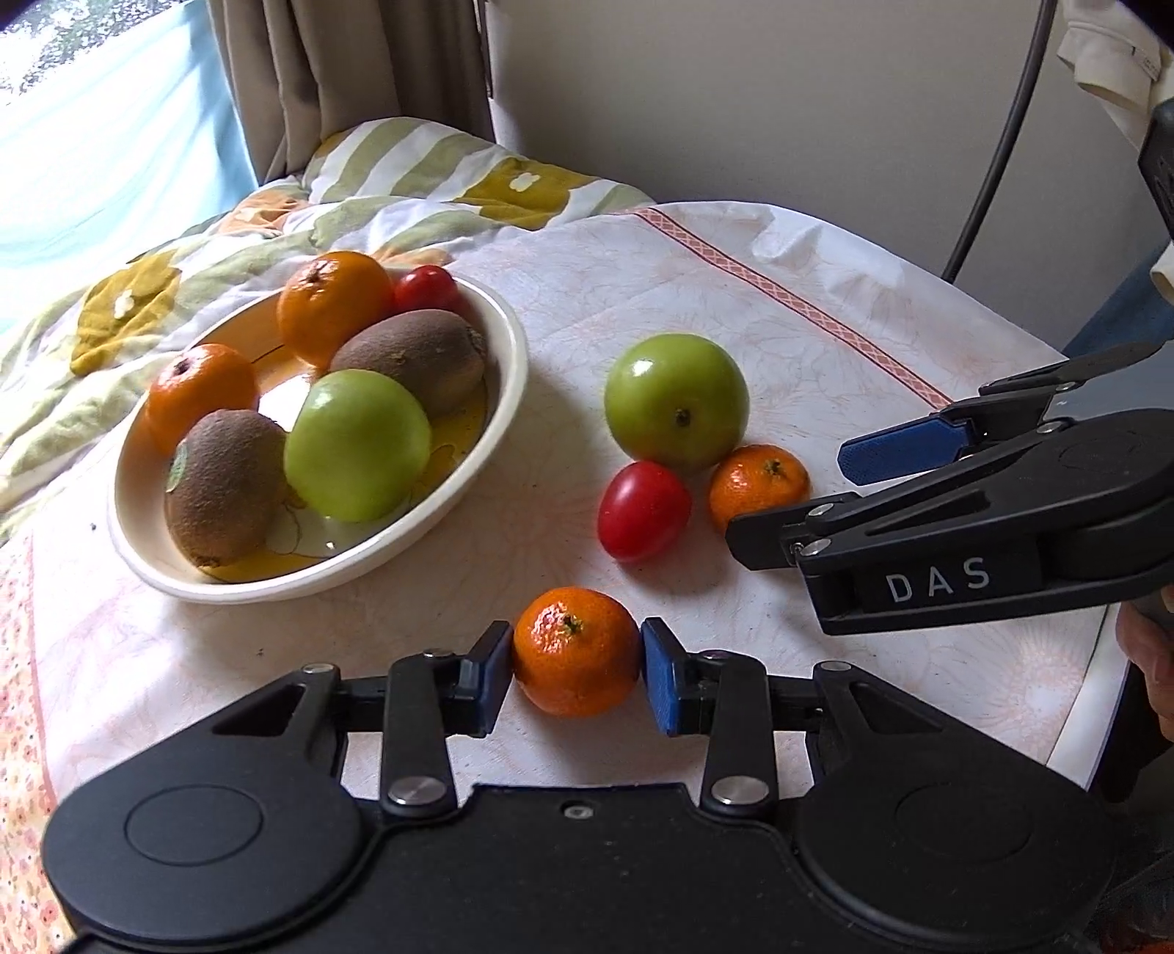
From the image, the width of the green apple at <674, 395> is estimated at 53 millimeters.
Of the green sticker at <181, 452> and the pink printed cloth at <845, 343>, the one farther from the camera is the pink printed cloth.
